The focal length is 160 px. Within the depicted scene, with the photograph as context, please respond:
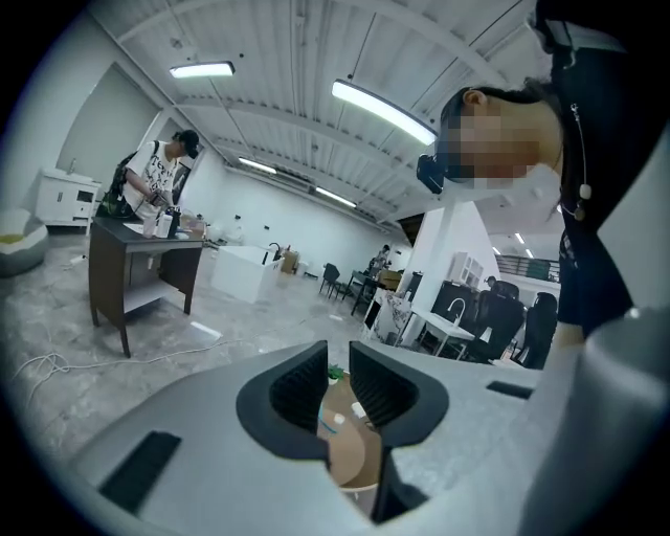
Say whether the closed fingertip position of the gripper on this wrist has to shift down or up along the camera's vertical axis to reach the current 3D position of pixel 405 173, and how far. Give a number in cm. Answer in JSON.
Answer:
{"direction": "up", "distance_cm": 154.6}

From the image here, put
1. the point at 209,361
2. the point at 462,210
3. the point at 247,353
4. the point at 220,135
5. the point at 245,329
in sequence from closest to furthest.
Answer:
the point at 209,361
the point at 247,353
the point at 245,329
the point at 462,210
the point at 220,135

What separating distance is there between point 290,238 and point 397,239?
3.363 m

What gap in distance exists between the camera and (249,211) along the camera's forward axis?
4223 mm

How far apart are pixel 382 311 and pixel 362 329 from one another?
0.534 meters

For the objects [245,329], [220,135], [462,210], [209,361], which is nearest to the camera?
[209,361]

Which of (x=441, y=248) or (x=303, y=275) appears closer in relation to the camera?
(x=441, y=248)

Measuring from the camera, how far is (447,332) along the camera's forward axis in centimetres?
121.7

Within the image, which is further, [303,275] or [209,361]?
[303,275]

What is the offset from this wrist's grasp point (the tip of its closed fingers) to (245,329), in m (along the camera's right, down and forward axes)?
(-0.915, 0.592, 1.266)

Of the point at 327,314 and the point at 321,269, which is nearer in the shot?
the point at 327,314

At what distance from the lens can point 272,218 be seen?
170.82 inches

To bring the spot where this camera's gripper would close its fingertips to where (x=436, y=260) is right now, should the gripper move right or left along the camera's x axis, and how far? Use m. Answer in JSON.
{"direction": "right", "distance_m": 1.431}

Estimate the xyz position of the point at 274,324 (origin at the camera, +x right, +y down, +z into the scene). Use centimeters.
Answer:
(-72.9, 70.2, 171.8)

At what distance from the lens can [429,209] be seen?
2.859 metres

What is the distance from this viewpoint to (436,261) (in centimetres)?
206.7

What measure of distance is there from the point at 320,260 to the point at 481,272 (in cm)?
427.3

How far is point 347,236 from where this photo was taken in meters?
4.677

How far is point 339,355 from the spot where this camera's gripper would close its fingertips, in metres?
1.775

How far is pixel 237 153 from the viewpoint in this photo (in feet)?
11.071

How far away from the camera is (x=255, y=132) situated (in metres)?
2.497

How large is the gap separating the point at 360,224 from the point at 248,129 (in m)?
3.784

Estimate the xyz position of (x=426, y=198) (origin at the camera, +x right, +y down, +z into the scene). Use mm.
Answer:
(1783, -1317, 2763)

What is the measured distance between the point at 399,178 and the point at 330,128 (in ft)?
5.045

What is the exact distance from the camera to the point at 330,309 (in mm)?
2958

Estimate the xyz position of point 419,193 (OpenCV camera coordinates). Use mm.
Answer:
(1668, -1448, 2831)

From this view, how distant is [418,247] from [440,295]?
1230 mm
